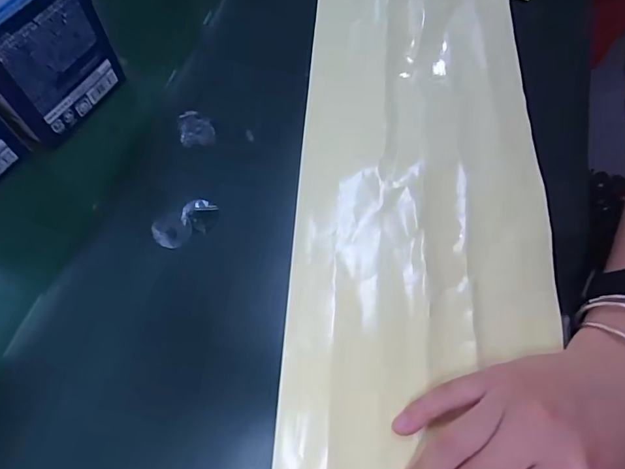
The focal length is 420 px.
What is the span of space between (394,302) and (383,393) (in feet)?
0.207

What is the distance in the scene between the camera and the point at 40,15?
0.227 metres

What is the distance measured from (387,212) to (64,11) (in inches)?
9.29

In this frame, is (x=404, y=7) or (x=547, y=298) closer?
(x=547, y=298)

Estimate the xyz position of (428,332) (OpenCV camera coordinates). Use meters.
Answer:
(0.078, 0.066, 0.294)

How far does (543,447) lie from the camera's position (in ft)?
0.641

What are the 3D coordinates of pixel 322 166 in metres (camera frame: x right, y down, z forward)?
(0.016, -0.109, 0.661)

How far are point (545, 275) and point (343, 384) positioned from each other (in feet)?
0.495

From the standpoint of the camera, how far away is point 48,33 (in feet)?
0.779

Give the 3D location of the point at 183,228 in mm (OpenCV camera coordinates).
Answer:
(-83, -4, 268)

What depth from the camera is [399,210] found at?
283 millimetres

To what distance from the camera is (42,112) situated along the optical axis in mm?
259

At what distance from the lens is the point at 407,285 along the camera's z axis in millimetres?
292

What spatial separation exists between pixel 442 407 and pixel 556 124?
394 millimetres

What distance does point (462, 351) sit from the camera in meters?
0.288

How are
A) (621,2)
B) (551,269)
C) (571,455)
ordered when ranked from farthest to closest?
(621,2) > (551,269) > (571,455)

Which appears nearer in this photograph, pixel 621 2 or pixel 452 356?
pixel 452 356

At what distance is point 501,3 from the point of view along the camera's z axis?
15.23 inches

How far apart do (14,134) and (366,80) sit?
37.8cm

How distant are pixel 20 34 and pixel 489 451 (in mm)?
326

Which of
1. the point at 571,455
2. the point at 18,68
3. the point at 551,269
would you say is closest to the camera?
the point at 571,455

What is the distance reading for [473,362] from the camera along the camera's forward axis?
285 mm

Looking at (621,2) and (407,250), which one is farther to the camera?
(621,2)
